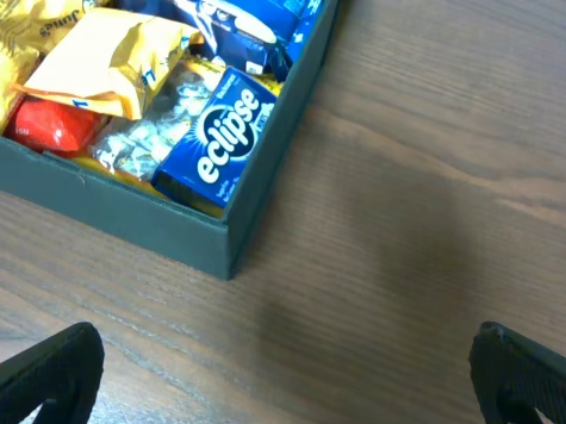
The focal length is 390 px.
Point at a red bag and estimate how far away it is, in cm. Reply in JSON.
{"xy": [55, 126], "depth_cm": 18.6}
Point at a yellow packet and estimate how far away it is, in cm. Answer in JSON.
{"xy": [103, 72], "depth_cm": 17.1}
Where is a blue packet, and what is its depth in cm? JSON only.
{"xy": [201, 168], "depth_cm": 17.2}
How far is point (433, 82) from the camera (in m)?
0.300
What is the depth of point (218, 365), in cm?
19.7
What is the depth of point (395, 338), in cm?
21.4
